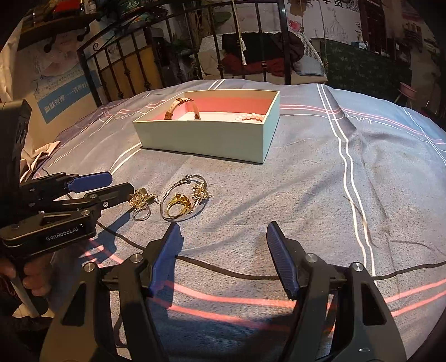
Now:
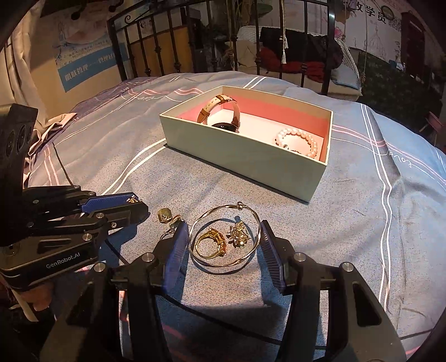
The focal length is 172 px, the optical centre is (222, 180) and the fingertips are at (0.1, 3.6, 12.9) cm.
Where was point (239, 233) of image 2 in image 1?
[200, 191]
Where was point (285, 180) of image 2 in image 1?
[239, 149]
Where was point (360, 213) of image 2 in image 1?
[314, 162]
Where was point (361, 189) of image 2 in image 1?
[313, 145]
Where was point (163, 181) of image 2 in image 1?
[141, 172]
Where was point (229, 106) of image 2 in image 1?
[190, 107]
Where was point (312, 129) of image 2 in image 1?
[265, 111]
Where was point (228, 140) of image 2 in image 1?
[187, 127]
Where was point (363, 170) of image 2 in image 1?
[317, 132]
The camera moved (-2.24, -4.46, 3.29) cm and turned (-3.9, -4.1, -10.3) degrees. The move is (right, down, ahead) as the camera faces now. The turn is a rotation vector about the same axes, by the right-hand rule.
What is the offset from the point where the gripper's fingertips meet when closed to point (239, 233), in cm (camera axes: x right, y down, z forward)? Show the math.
Same point in image 1: (200, 191)
Lens distortion: small
Corrected for the turn = (200, 191) rotated by (3.9, 4.1, 10.3) degrees = (212, 176)
Parallax in y = 176 - 233 = -57 px
Pixels from centre = 176 - 180 = -4 px
Depth = (focal length · move down - pixels from centre · move ahead) / parallax = (172 · (-4.46) - (-4) · 3.29) / (-57) = (-767.12 - (-13.16)) / (-57) = -753.96 / (-57) = 13.2 cm
Right of the camera ≈ 1.4 cm
Down from the camera ≈ 4.3 cm
From the fingertips = (right, down, depth) - fingertips = (1.4, 4.3, 13.2) - (0.1, 3.6, 12.9) = (1.3, 0.7, 0.3) cm
Between the fingers? yes
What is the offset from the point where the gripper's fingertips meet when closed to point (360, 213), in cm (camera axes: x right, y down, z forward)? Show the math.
Same point in image 1: (314, 162)
Lens distortion: too large to triangulate
Estimated depth ≈ 12.9 cm
Right of the camera ≈ 14.0 cm
Down from the camera ≈ 3.4 cm
From the fingertips = (right, down, depth) - fingertips = (14.0, 3.4, 12.9) - (0.1, 3.6, 12.9) = (13.9, -0.2, 0.0) cm
Between the fingers? no
